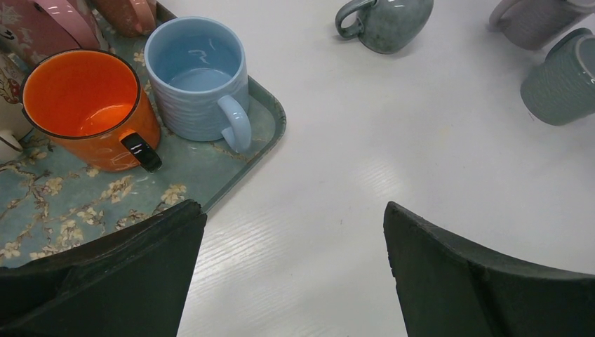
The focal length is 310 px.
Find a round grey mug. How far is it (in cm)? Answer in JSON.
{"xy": [558, 84], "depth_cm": 40.2}
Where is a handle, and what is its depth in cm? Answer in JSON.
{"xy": [236, 133], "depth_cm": 28.4}
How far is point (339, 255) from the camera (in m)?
0.327
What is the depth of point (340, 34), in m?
0.417
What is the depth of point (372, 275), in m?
0.325
